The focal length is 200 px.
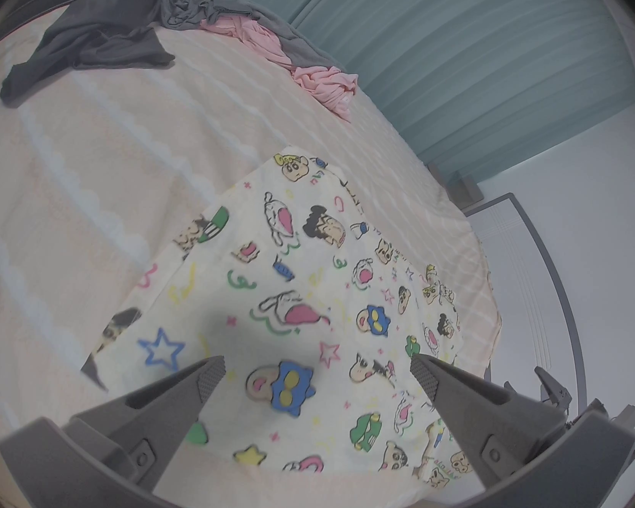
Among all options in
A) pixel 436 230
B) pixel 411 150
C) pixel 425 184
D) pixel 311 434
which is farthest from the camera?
pixel 411 150

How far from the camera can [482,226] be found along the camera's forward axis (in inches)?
42.06

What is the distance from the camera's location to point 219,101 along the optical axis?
202 mm

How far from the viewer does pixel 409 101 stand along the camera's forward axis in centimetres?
103.3

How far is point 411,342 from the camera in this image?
282 millimetres

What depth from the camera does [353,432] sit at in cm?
14.9

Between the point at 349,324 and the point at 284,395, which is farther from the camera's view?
the point at 349,324

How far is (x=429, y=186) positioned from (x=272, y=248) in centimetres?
98.0

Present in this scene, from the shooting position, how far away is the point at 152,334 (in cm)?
8.4

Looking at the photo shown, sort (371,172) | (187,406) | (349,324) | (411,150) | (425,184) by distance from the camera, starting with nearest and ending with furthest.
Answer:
(187,406)
(349,324)
(371,172)
(425,184)
(411,150)

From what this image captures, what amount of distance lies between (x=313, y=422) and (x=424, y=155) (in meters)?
1.722

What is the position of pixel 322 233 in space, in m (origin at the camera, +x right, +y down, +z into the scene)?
(0.006, -0.023, 0.217)

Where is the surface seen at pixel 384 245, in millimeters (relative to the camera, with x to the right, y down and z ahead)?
(108, -14, 311)

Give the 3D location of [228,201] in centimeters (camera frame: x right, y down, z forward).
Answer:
(-7.9, -4.7, 16.3)

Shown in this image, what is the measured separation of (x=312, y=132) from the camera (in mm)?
315

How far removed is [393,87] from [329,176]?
1.313 metres

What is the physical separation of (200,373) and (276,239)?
4.93 inches

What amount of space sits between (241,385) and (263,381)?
0.016 m

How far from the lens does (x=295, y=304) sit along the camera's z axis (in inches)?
6.05

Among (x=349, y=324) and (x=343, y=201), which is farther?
(x=343, y=201)

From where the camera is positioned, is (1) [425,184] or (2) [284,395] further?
(1) [425,184]

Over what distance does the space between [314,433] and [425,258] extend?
0.438 meters

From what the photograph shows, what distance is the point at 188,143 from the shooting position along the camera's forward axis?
15.7 centimetres
